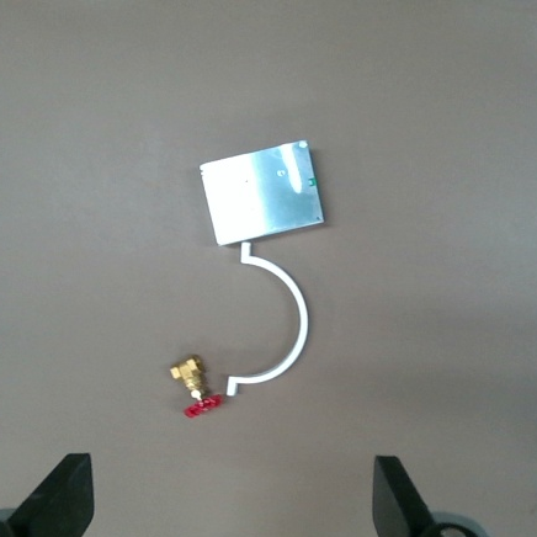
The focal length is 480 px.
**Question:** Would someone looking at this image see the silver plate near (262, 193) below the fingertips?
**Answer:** no

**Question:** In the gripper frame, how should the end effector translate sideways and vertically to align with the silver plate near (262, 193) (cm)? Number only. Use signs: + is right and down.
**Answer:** 1.0, -15.4

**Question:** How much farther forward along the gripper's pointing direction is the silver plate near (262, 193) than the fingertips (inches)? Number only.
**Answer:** 16.6

